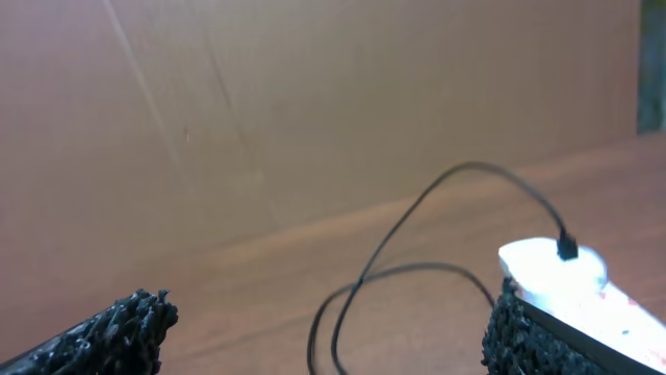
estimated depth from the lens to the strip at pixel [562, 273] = 28.3 cm
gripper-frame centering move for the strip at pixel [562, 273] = 19.5 cm to the right / 11.3 cm down
